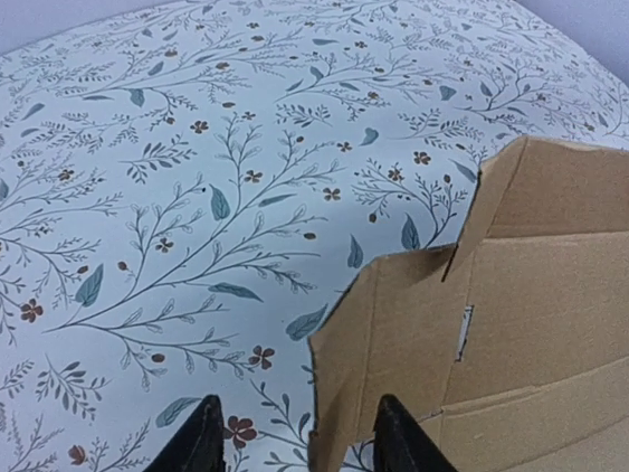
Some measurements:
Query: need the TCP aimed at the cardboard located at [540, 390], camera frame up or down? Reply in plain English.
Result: In the camera picture, the jaws need to travel toward the cardboard by going down.
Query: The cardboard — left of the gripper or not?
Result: nope
